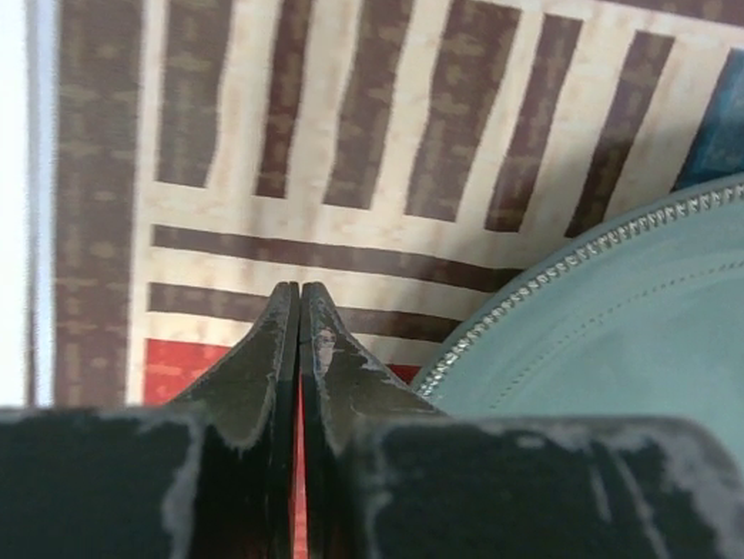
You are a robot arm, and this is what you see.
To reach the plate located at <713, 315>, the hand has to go right.
